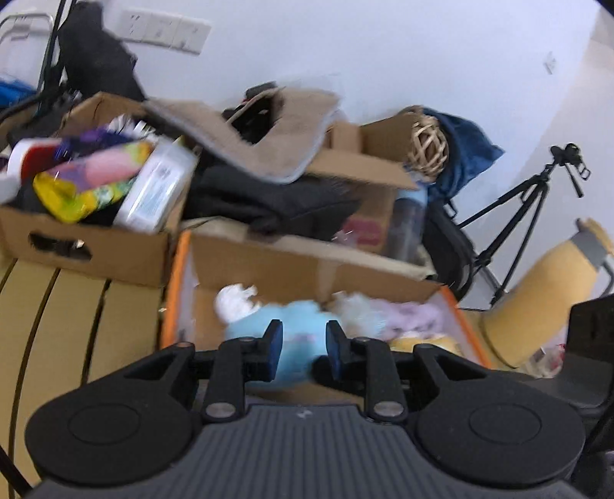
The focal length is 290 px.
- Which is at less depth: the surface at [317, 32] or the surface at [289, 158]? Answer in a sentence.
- For the surface at [317, 32] versus the surface at [289, 158], closer to the camera is the surface at [289, 158].
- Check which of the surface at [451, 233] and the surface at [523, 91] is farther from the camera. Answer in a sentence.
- Between the surface at [523, 91] and the surface at [451, 233], the one that lies farther from the camera is the surface at [523, 91].
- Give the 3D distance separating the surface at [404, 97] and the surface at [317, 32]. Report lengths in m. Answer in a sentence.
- The real-world distance between the surface at [404, 97] and the surface at [317, 32] is approximately 0.335 metres.
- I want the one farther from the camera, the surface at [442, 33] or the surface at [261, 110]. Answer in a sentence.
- Comparing how far the surface at [442, 33] and the surface at [261, 110] are from the camera, the farther is the surface at [442, 33].
